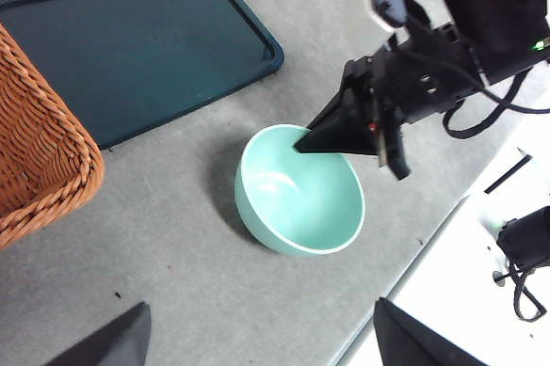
Along the gripper's pointing direction, the wicker basket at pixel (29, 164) lies ahead of the fingertips by 19.3 cm.
In the photo, the wicker basket is found to the left of the gripper.
